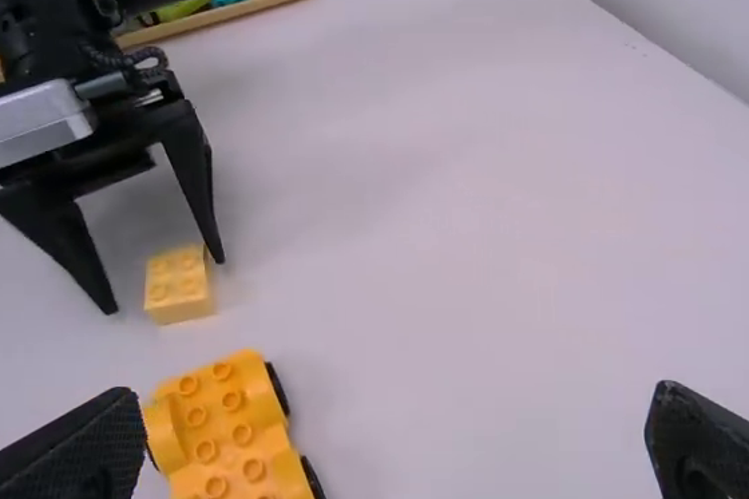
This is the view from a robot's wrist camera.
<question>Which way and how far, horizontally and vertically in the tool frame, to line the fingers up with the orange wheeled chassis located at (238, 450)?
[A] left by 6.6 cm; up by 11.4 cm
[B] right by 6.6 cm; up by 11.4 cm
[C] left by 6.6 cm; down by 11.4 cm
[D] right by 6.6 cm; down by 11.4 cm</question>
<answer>[C]</answer>
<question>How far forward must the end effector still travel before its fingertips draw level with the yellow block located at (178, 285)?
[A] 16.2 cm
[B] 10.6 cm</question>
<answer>[A]</answer>
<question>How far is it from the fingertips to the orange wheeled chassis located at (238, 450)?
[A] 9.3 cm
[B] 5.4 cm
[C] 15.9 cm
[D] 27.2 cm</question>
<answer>[C]</answer>
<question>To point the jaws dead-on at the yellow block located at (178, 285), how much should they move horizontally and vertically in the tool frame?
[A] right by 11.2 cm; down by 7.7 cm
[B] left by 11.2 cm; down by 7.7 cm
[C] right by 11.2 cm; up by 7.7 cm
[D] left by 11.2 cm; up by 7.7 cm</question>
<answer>[B]</answer>
